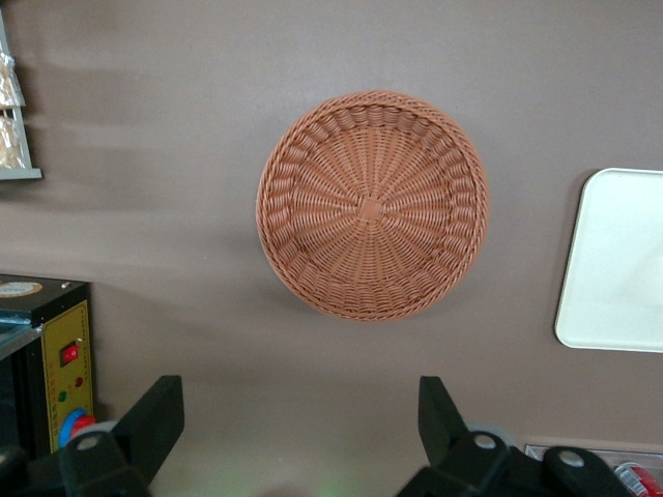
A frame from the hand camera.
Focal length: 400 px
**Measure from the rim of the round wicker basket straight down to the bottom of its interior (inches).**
2.2

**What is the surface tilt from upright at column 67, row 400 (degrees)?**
1

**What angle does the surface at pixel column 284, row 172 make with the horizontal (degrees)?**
59

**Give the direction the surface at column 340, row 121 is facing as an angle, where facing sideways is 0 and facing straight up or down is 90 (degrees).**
34

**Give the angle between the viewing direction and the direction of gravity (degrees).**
12

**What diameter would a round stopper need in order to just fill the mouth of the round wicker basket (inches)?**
10.8

